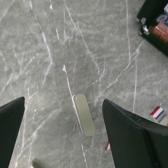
Which side would I find the stapler near (83, 114) on relative to my fingers, left or right?
Aligning the TCP with the stapler near (83, 114) requires a shift to the right.
Distance of the stapler near (83, 114) from the lens? Roughly is fine.
From where the picture was taken, the stapler near (83, 114) is about 326 millimetres away.
